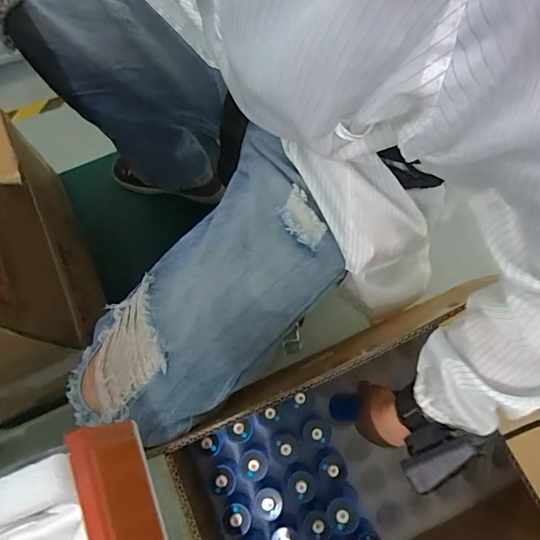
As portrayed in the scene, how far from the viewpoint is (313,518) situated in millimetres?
554

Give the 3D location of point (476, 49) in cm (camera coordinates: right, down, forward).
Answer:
(7.7, -8.2, 15.3)

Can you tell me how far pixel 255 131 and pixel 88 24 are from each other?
267 mm

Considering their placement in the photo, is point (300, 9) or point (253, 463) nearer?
point (300, 9)

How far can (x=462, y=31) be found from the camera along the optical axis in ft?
0.485

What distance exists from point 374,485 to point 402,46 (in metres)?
0.598

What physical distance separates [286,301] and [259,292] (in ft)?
0.106

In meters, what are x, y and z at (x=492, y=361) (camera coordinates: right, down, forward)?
(0.177, 0.073, 0.328)

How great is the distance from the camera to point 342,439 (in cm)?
64.5

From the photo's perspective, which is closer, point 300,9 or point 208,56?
point 300,9

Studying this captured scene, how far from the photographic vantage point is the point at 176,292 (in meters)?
0.430

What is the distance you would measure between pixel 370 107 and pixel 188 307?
26.9cm

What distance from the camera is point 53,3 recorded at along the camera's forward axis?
518mm

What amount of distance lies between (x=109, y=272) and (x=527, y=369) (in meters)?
0.819

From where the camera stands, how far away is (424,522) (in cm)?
59.3

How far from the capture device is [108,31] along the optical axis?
530 millimetres

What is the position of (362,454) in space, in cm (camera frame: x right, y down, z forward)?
(14.1, 28.0, 62.8)

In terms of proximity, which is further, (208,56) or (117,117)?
(117,117)

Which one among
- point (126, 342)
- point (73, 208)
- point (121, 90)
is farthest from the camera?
point (73, 208)

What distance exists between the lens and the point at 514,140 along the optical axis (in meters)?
0.190

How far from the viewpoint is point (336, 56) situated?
0.737 feet

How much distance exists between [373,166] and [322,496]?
17.56 inches

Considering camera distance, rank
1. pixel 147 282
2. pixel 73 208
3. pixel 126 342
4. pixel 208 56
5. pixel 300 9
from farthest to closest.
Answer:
pixel 73 208 → pixel 208 56 → pixel 147 282 → pixel 126 342 → pixel 300 9
